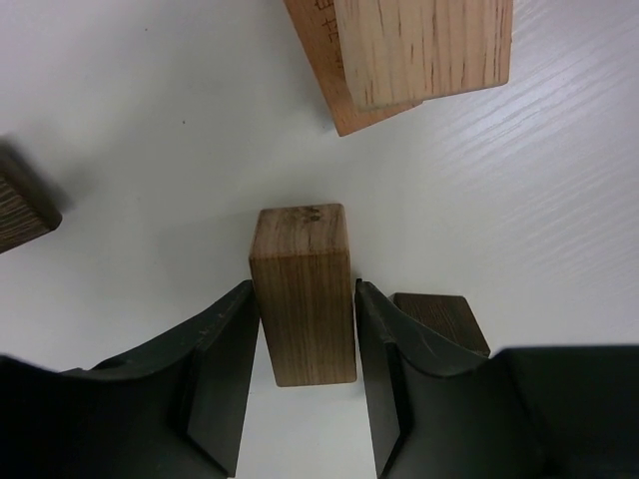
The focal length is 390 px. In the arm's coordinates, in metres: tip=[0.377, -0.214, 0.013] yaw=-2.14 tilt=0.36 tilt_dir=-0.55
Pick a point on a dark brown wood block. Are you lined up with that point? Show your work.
Dark brown wood block: pixel (301, 258)
Where the gripper would land: (305, 288)
Gap right in the image: about 0.000 m
Gap up in the image: about 0.027 m
Image right, in the arm's axes = (cos(yaw), sin(yaw)) = (cos(-2.14), sin(-2.14)) = (-0.539, -0.842)
Image up, in the arm's axes = (-sin(yaw), cos(yaw)) = (0.842, -0.539)
Move = gap right * image right + gap up * image up = 0.000 * (-0.539, -0.842) + 0.027 * (0.842, -0.539) = (0.023, -0.015) m
Target = tip + move = (0.377, -0.214) + (0.023, -0.015) = (0.400, -0.229) m
Distance to move = sqrt(0.023^2 + (-0.015)^2) = 0.027 m
Lined up (within 0.02 m)? 0.027 >= 0.02, so no
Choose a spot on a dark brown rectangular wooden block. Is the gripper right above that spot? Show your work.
Dark brown rectangular wooden block: pixel (30, 215)
Where the gripper would land: (305, 288)
Gap right in the image: about -0.082 m
Gap up in the image: about 0.039 m
Image right, in the arm's axes = (cos(yaw), sin(yaw)) = (cos(-2.14), sin(-2.14)) = (-0.539, -0.842)
Image up, in the arm's axes = (-sin(yaw), cos(yaw)) = (0.842, -0.539)
Move = gap right * image right + gap up * image up = -0.082 * (-0.539, -0.842) + 0.039 * (0.842, -0.539) = (0.077, 0.048) m
Target = tip + move = (0.377, -0.214) + (0.077, 0.048) = (0.454, -0.166) m
Distance to move = sqrt(0.077^2 + 0.048^2) = 0.091 m
Lined up (within 0.02 m)? 0.091 >= 0.02, so no
